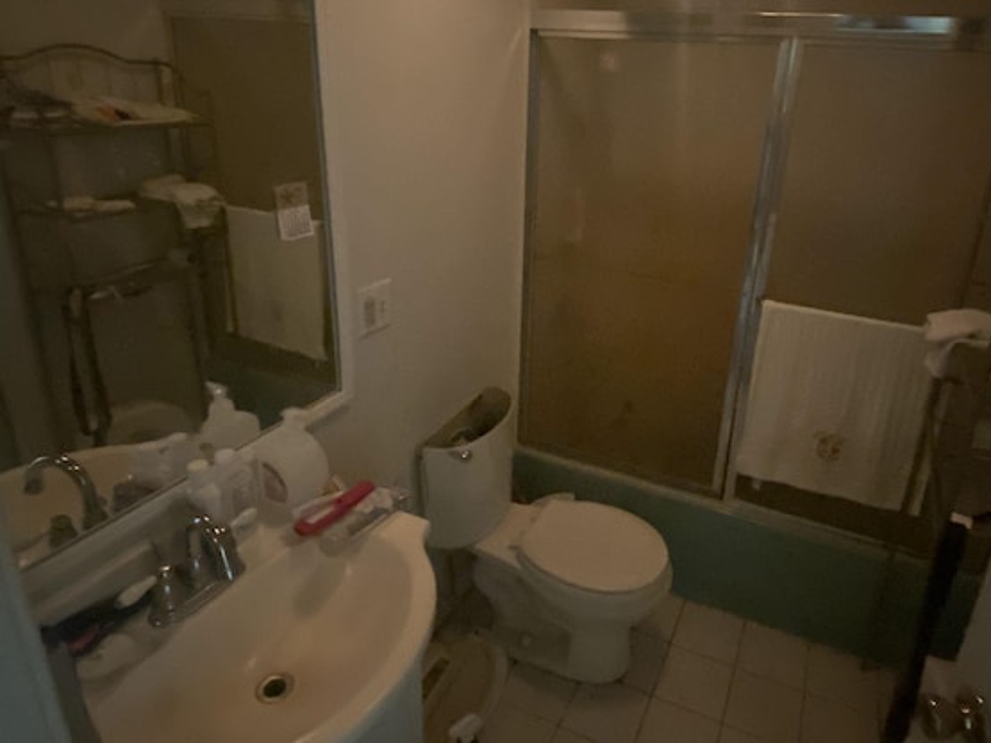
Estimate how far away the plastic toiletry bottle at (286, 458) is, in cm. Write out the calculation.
Opposite edges: (290, 408), (290, 520)
Physical size ≈ 19.9 cm
Apparent size = 520 - 408 = 112 px
Focal length ≈ 640 px
Distance from the camera = focal length × physical size / apparent size = 640 × 19.9 / 112 = 113.7 cm
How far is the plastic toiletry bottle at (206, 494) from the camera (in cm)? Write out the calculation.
Opposite edges: (193, 460), (221, 523)
Physical size ≈ 10.7 cm
Apparent size = √((221 - 193)² + (523 - 460)²) = 69 px
Distance from the camera = focal length × physical size / apparent size = 640 × 10.7 / 69 = 99.2 cm
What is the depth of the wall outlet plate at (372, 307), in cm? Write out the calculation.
Opposite edges: (374, 281), (374, 333)
Physical size ≈ 11.5 cm
Apparent size = 333 - 281 = 52 px
Distance from the camera = focal length × physical size / apparent size = 640 × 11.5 / 52 = 141.5 cm
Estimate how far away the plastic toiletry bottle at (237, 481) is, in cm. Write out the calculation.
Opposite edges: (221, 449), (230, 522)
Physical size ≈ 12.1 cm
Apparent size = √((230 - 221)² + (522 - 449)²) = 74 px
Distance from the camera = focal length × physical size / apparent size = 640 × 12.1 / 74 = 104.6 cm
